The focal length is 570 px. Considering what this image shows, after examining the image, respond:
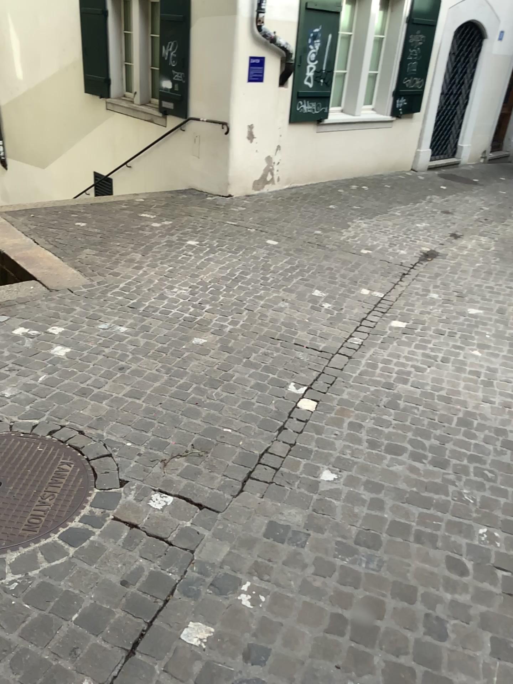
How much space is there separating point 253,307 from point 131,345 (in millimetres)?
1121

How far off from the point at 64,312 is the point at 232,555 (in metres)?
2.44

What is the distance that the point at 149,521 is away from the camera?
2154 millimetres

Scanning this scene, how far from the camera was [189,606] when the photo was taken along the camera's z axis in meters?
1.81

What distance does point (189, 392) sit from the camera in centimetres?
308

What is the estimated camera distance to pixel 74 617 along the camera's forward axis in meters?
1.72

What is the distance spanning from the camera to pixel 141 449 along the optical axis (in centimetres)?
257

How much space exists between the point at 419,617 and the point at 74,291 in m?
3.36

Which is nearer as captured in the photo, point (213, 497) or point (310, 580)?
point (310, 580)

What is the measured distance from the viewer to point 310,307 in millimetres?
4430

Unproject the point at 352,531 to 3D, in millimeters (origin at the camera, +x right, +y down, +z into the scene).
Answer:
(378, 767, 2203)

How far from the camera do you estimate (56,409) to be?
9.14ft

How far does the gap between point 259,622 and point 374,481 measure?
0.93 meters

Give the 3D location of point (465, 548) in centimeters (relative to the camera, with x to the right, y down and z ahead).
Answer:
(80, 81, 216)

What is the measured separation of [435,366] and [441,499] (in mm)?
1386

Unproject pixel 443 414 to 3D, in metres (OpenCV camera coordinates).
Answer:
(1.03, 0.44, 3.10)

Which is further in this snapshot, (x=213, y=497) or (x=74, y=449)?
(x=74, y=449)

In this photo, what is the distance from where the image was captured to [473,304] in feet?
15.3

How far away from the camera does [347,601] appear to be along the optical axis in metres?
1.88

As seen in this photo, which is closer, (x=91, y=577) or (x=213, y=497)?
(x=91, y=577)

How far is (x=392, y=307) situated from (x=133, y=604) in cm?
332

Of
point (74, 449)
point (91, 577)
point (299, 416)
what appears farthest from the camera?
point (299, 416)

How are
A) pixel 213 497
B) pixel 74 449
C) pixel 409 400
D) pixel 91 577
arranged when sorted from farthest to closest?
pixel 409 400, pixel 74 449, pixel 213 497, pixel 91 577
